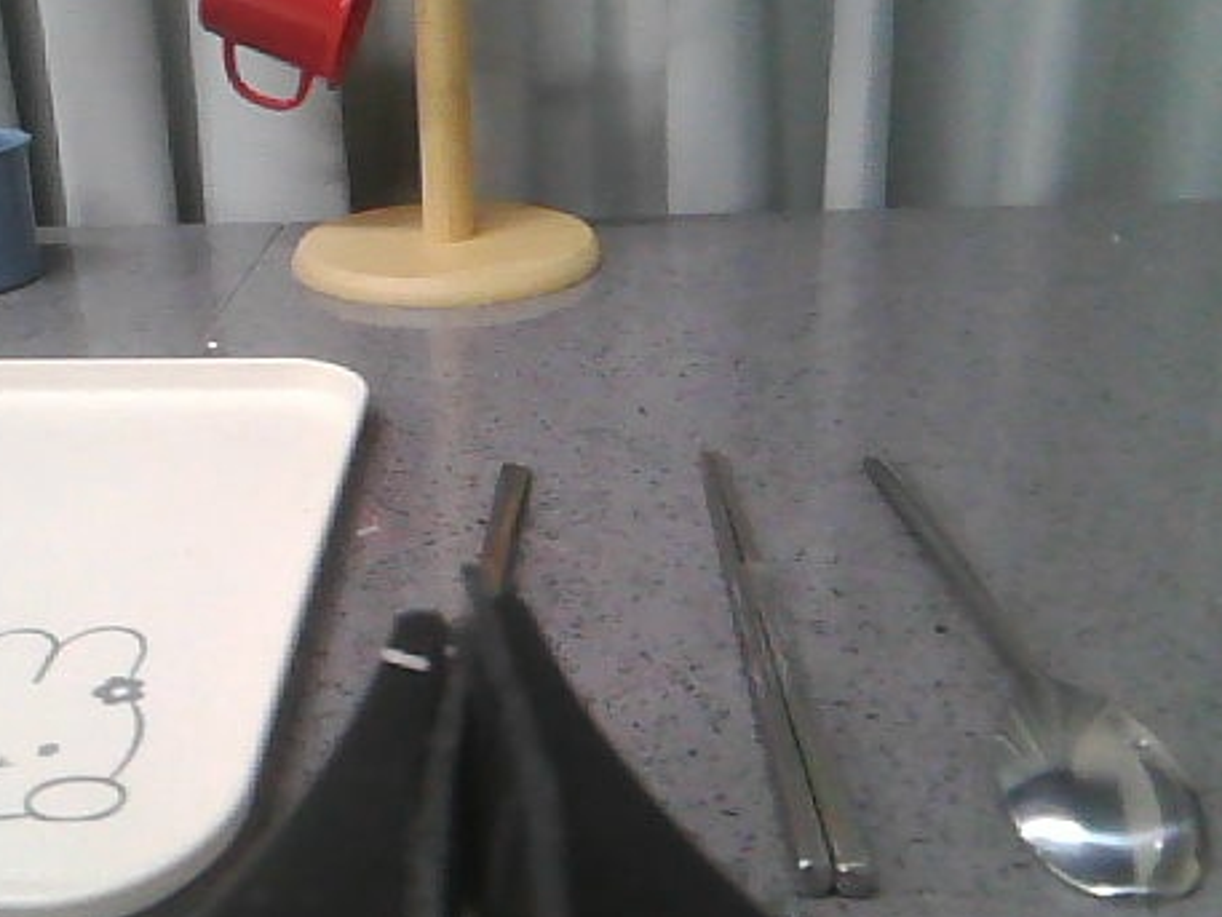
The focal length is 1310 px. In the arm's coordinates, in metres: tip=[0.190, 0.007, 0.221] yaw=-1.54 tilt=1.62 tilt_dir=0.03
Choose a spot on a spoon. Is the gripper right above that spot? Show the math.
Spoon: pixel (1103, 803)
Going straight down, the gripper lands: below the picture
Error right in the picture ≈ 0.119 m
Error up in the picture ≈ 0.119 m
Picture right, in the arm's axes = (cos(yaw), sin(yaw)) = (cos(-1.54), sin(-1.54)) = (0.031, -1.000)
Picture up, in the arm's axes = (-sin(yaw), cos(yaw)) = (1.000, 0.031)
Move = error right × picture right + error up × picture up = 0.119 × (0.031, -1.000) + 0.119 × (1.000, 0.031) = (0.123, -0.115) m
Goal = tip + move = (0.190, 0.007) + (0.123, -0.115) = (0.313, -0.108) m
Length of the move = √(0.123² + (-0.115)²) = 0.168 m
Lined up (within 0.02 m)? 0.168 ≥ 0.02, so no
